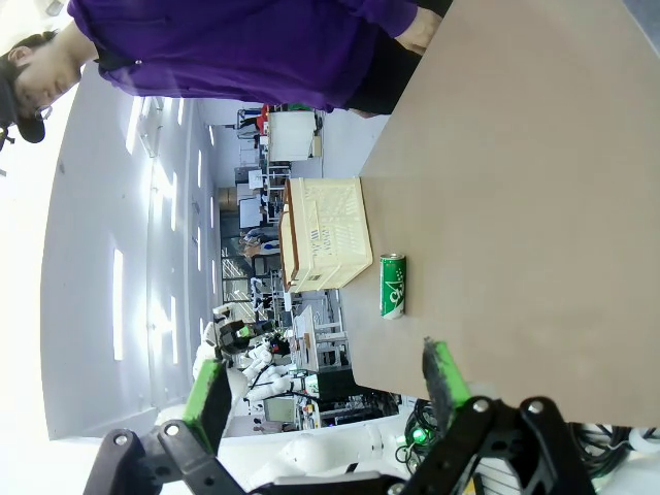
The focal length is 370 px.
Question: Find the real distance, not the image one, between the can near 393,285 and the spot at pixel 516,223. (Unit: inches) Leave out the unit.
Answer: 15.0

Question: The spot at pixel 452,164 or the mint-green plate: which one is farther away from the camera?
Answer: Can't see any mint-green plate.

